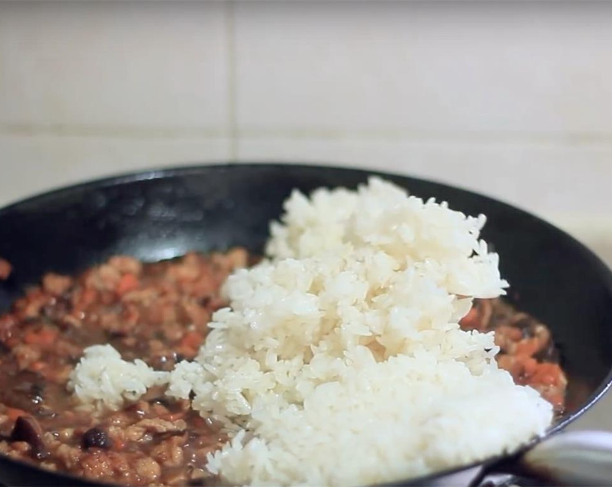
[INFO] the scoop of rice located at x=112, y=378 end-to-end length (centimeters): 4.3
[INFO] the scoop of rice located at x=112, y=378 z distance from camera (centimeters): 61.9
